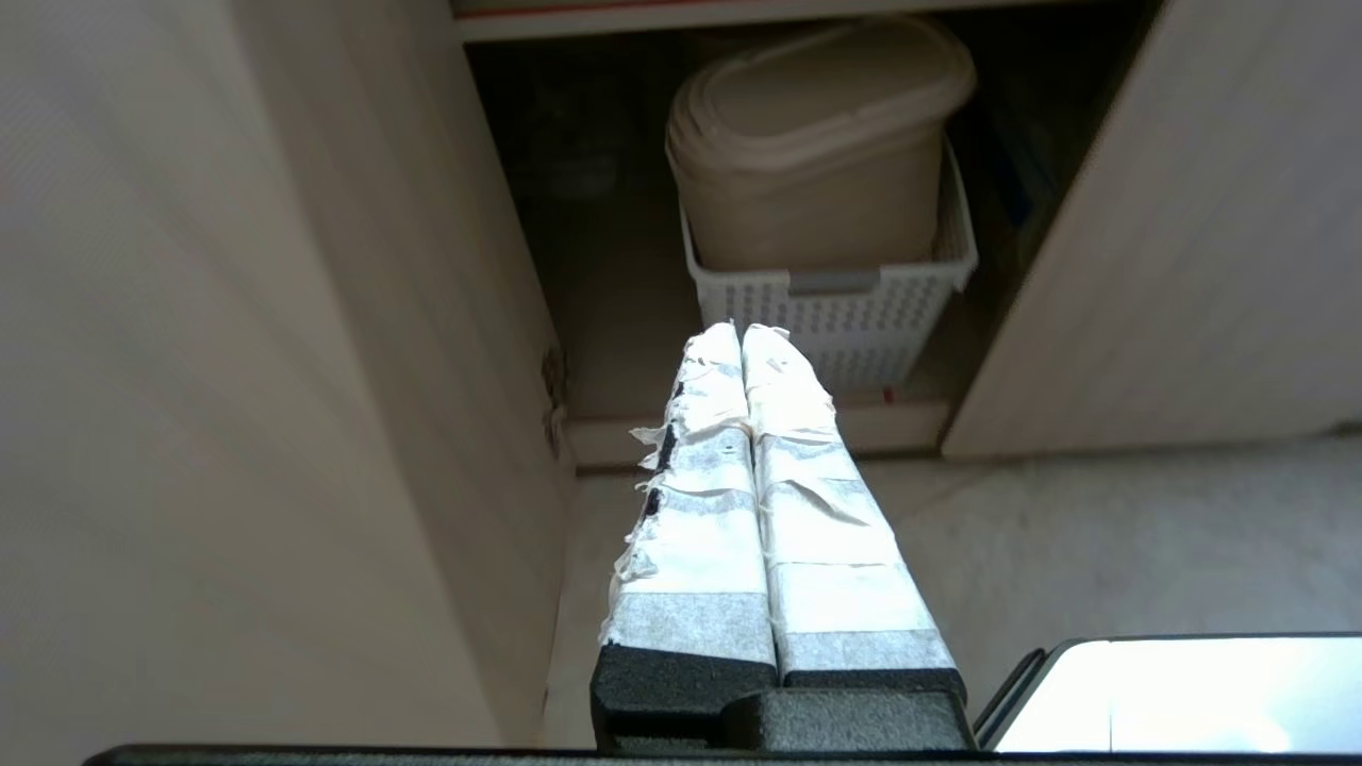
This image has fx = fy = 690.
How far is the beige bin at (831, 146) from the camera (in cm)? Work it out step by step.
Real size ≈ 21.9 cm
Opposite edges: (671, 164), (941, 134)
Size in pixels = √((941 − 671)² + (164 − 134)²) = 272 px
Depth = focal length × real size ÷ size in pixels = 690 × 21.9 ÷ 272 = 55.6 cm
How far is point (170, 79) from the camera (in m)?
0.220
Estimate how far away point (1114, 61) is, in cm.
38.3
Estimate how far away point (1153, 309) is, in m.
0.548
